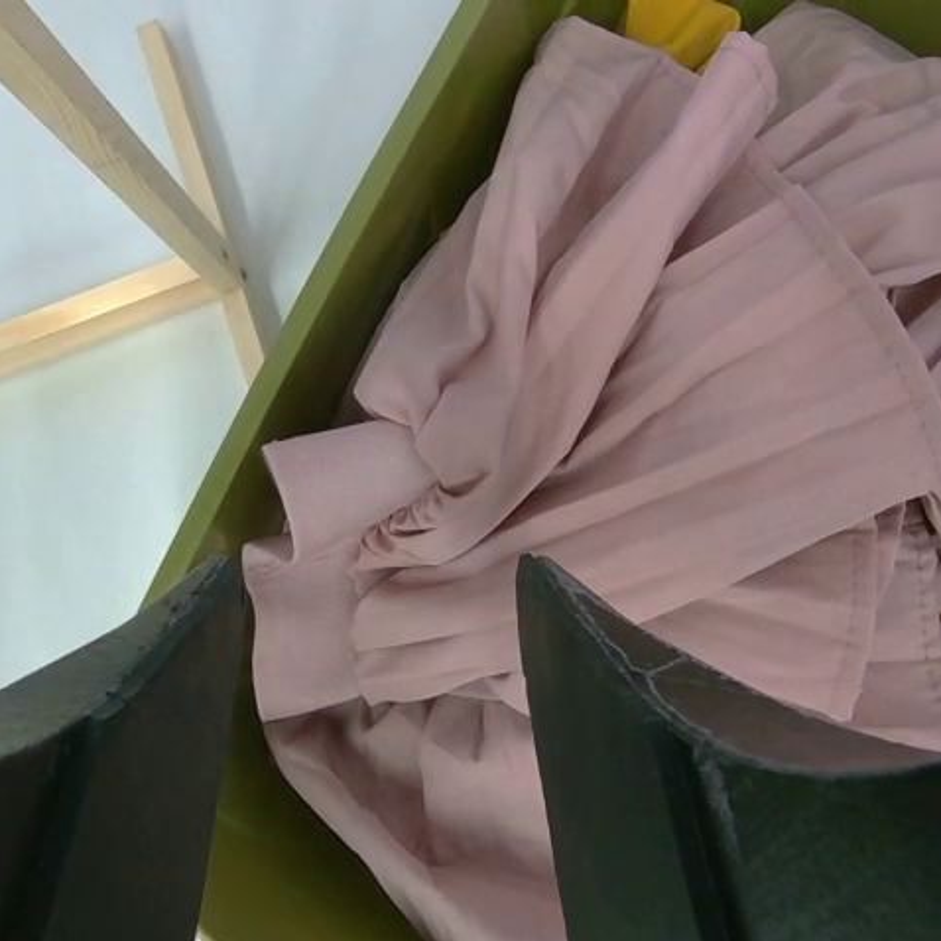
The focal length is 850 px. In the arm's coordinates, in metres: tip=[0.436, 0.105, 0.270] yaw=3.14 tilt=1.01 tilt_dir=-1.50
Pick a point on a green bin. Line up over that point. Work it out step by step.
Green bin: pixel (294, 894)
Where the gripper would land: (426, 574)
Gap right in the picture ≈ -0.045 m
Gap up in the picture ≈ -0.103 m
Picture right, in the arm's axes = (cos(yaw), sin(yaw)) = (cos(3.14), sin(3.14)) = (-1.000, 0.002)
Picture up, in the arm's axes = (-sin(yaw), cos(yaw)) = (-0.002, -1.000)
Move = gap right × picture right + gap up × picture up = -0.045 × (-1.000, 0.002) + (-0.103) × (-0.002, -1.000) = (0.045, 0.103) m
Goal = tip + move = (0.436, 0.105) + (0.045, 0.103) = (0.481, 0.208) m
Length of the move = √(0.045² + 0.103²) = 0.112 m
Already lined up (within 0.02 m)? 0.112 ≥ 0.02, so no
